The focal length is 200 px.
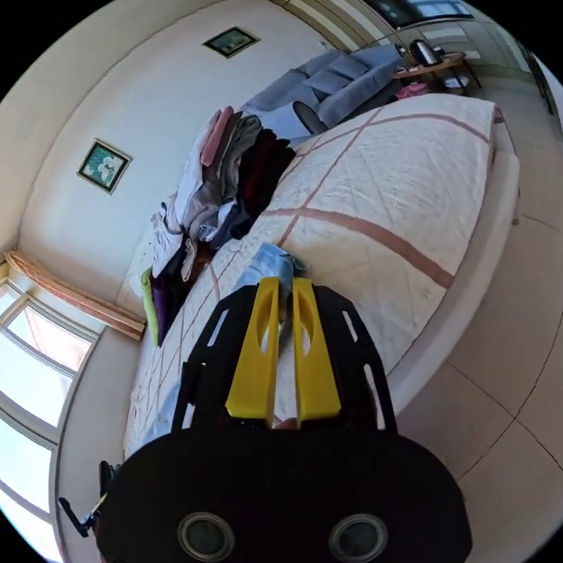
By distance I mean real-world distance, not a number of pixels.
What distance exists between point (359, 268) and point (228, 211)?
1.285ft

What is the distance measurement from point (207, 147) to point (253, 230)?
23.5 cm

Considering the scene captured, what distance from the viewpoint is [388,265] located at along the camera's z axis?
0.146 m

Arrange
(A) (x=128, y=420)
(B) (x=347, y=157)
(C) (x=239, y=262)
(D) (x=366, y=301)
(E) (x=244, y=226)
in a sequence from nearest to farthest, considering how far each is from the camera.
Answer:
(D) (x=366, y=301) < (B) (x=347, y=157) < (C) (x=239, y=262) < (E) (x=244, y=226) < (A) (x=128, y=420)

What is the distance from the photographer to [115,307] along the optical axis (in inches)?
77.44

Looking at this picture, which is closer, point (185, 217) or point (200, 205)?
point (200, 205)

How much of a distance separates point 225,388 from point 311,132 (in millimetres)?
1990

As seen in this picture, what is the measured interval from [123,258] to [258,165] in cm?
244.8

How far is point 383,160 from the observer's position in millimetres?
188

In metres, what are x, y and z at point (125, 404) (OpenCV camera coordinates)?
(-1.377, 1.007, 1.180)

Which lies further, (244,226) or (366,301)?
(244,226)

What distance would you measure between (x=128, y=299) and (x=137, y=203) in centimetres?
118.5

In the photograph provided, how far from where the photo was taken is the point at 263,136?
0.498 meters

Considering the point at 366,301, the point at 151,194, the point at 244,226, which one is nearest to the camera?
the point at 366,301

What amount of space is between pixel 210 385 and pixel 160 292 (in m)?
0.739

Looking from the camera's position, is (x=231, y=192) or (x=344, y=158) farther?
(x=231, y=192)

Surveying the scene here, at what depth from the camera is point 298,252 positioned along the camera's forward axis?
233mm

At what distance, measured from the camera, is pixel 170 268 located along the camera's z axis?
0.677 m

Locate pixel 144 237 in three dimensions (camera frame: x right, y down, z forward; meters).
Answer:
(-1.616, -0.559, 2.025)

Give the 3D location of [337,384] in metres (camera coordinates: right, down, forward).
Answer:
(0.020, 0.037, 0.063)

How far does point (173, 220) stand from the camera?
22.82 inches

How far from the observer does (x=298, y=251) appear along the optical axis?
0.231 metres

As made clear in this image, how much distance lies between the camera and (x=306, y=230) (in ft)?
0.788
